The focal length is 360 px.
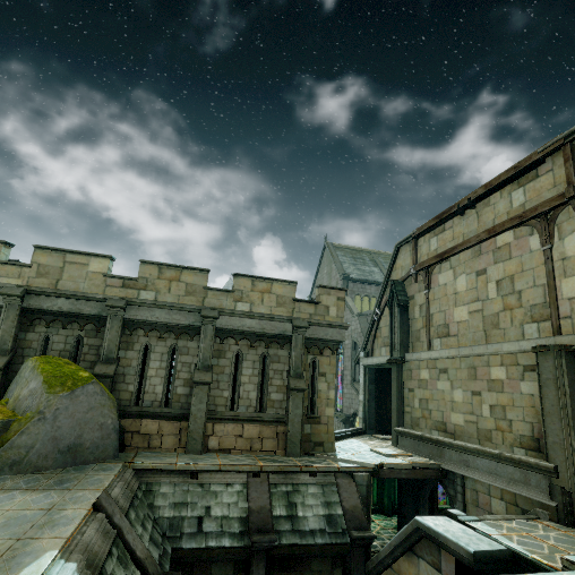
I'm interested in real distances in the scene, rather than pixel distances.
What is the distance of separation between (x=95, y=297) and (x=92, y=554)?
8695 mm

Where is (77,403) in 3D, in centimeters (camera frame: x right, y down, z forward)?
(-594, 330, 1012)

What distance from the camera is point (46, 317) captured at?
1231 cm

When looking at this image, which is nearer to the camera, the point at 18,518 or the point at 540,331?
the point at 18,518

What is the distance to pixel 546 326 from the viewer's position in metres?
10.8

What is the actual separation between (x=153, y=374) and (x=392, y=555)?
9.13 m

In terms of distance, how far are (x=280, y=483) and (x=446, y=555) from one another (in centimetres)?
512

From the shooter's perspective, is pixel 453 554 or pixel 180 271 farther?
pixel 180 271

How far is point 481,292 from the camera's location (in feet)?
44.0

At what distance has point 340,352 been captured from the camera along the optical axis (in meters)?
37.5

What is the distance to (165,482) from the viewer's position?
1042 centimetres

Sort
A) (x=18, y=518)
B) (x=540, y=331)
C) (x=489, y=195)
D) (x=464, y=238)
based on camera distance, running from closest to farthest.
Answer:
(x=18, y=518), (x=540, y=331), (x=489, y=195), (x=464, y=238)

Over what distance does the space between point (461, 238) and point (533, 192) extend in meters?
3.32

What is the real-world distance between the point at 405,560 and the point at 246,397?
6.91 m

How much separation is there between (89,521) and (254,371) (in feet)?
25.4

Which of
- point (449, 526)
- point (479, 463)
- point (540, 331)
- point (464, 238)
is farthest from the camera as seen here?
point (464, 238)

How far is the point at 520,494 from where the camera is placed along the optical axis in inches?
388

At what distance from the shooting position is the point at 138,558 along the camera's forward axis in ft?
22.4

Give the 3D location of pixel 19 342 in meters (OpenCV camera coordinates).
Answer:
(-8.94, 1.85, 11.95)

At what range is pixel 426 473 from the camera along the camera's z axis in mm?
12775

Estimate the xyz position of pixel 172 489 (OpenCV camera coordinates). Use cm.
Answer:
(-333, 587, 1033)

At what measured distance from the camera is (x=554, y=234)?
10.9m

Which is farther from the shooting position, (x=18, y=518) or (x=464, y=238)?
(x=464, y=238)
